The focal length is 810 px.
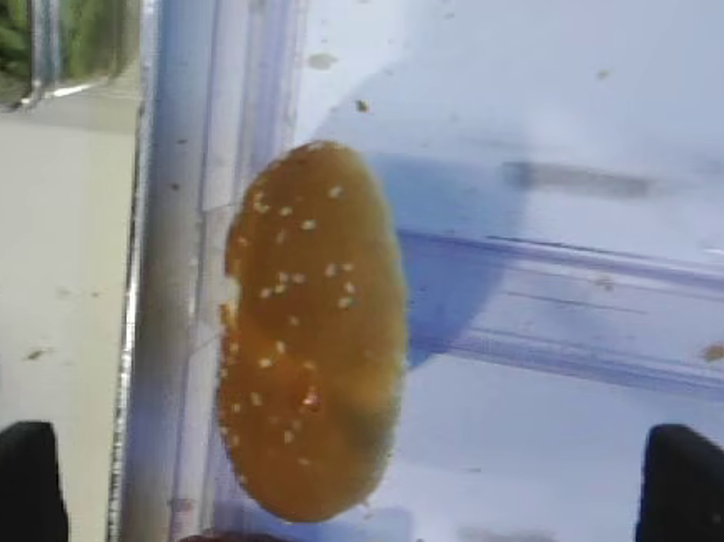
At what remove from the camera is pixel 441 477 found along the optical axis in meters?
0.250

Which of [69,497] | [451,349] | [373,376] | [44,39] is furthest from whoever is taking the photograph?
[69,497]

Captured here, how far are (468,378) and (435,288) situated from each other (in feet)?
0.095

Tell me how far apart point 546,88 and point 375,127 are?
48mm

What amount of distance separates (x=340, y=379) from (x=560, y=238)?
9.6 centimetres

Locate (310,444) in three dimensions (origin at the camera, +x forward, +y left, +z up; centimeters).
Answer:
(16.3, 1.0, -3.5)

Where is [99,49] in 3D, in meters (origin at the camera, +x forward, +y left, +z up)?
(0.220, 0.071, 0.060)

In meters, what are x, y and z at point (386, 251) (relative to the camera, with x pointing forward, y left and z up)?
(0.160, -0.005, 0.004)

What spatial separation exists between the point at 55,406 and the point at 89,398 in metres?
0.012

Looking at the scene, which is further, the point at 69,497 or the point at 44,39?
the point at 69,497

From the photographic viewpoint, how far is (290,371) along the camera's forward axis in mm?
162

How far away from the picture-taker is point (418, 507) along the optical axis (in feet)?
0.833

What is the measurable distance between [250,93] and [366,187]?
0.264ft

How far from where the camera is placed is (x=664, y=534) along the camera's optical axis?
111 mm

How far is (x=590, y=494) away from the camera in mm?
243

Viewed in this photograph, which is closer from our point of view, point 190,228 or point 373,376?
point 373,376

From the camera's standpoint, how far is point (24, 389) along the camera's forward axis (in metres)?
0.264

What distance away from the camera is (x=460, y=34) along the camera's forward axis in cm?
21.9

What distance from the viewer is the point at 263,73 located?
0.230 metres

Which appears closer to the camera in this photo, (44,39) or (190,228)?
(44,39)

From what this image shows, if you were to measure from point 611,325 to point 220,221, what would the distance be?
117mm

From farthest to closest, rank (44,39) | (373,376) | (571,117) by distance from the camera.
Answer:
1. (571,117)
2. (44,39)
3. (373,376)

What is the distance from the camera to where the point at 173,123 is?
0.237 m
